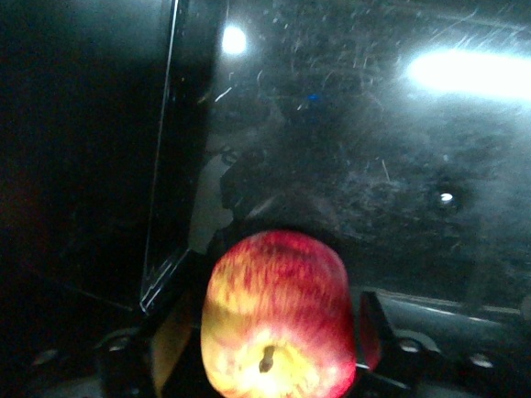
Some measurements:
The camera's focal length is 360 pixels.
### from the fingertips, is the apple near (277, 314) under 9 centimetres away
yes

